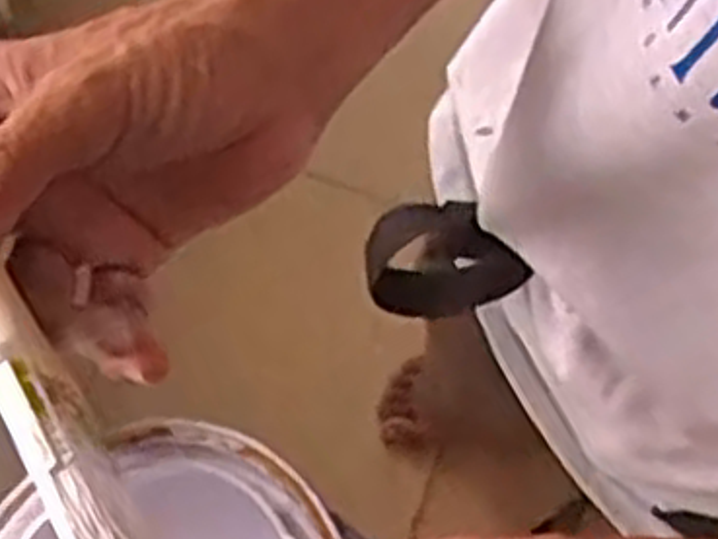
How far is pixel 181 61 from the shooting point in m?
0.332

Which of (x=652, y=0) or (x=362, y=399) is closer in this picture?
(x=652, y=0)

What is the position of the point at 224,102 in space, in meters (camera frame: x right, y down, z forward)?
(-0.036, -0.044, 0.342)

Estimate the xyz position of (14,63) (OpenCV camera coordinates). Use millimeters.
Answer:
(-91, -54, 341)

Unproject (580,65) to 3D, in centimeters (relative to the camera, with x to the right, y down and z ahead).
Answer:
(6.2, -5.7, 36.9)

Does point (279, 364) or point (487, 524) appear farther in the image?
point (279, 364)

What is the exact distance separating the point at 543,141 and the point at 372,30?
6.1 cm

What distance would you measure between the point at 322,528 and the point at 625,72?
144mm

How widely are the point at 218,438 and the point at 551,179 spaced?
0.143 metres

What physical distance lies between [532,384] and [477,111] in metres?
0.146

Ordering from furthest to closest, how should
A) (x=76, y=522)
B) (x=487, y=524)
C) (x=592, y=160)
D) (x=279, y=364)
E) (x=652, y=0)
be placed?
(x=279, y=364)
(x=487, y=524)
(x=592, y=160)
(x=652, y=0)
(x=76, y=522)

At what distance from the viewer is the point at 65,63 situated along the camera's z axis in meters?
0.332

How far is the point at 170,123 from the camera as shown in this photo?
1.095 ft

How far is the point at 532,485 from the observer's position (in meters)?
1.287

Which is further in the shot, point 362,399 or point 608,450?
point 362,399

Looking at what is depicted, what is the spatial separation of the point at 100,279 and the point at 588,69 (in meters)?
0.151

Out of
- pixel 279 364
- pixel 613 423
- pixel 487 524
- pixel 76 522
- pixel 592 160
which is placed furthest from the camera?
pixel 279 364

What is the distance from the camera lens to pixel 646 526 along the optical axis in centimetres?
57.2

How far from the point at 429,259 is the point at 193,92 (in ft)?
0.693

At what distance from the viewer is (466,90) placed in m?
0.493

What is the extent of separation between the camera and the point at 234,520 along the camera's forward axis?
14.18 inches

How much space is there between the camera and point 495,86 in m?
0.487

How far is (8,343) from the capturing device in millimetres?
283
